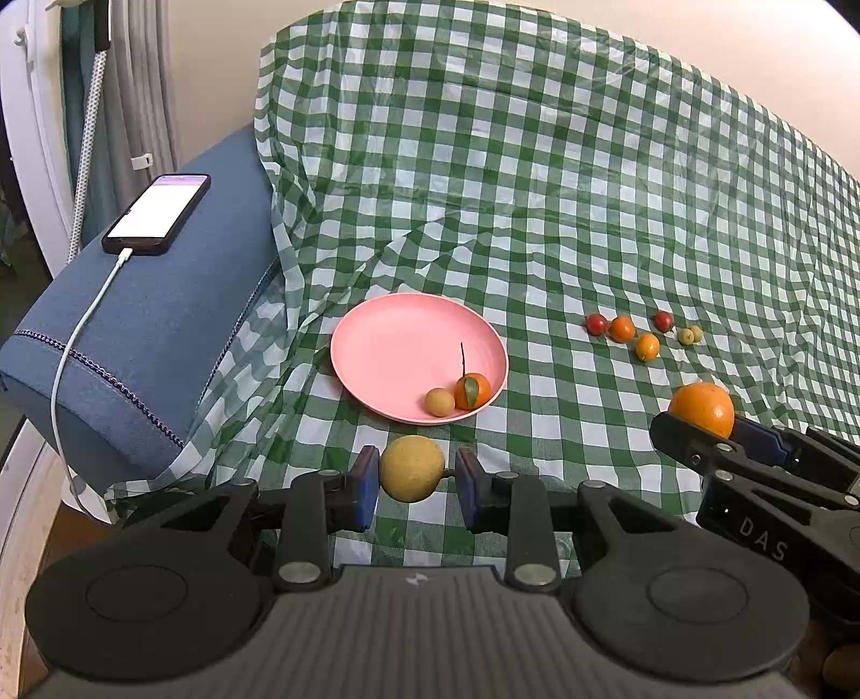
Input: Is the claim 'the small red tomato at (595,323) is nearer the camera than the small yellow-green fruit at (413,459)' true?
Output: no
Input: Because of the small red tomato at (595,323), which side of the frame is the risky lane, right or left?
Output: right
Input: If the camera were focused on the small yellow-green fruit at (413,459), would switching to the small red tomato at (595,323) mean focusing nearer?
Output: no
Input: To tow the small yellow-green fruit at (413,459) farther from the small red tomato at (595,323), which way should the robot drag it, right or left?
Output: left
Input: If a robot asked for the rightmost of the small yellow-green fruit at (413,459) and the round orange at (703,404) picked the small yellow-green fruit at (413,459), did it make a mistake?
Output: yes
